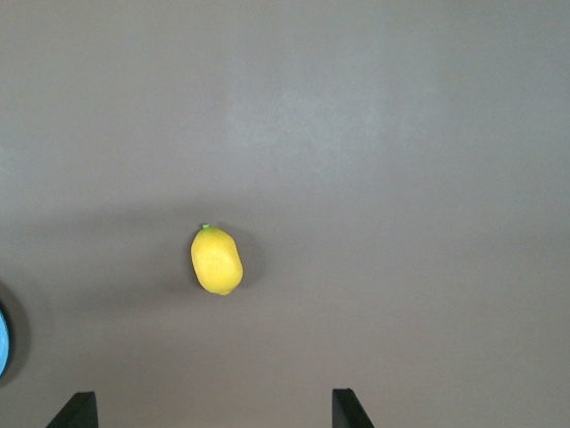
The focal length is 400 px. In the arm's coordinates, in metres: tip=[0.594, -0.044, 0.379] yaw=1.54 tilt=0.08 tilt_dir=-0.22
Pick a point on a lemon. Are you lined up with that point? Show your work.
Lemon: pixel (215, 257)
Spot straight below the gripper: (234, 243)
Gap right in the image ≈ -0.023 m
Gap up in the image ≈ -0.013 m
Image right, in the arm's axes = (cos(yaw), sin(yaw)) = (cos(1.54), sin(1.54)) = (0.031, 1.000)
Image up, in the arm's axes = (-sin(yaw), cos(yaw)) = (-1.000, 0.031)
Move = gap right × image right + gap up × image up = -0.023 × (0.031, 1.000) + (-0.013) × (-1.000, 0.031) = (0.012, -0.023) m
Target = tip + move = (0.594, -0.044) + (0.012, -0.023) = (0.606, -0.067) m
Distance to move = √(0.012² + (-0.023)²) = 0.026 m
Lined up (within 0.02 m)? 0.026 ≥ 0.02, so no
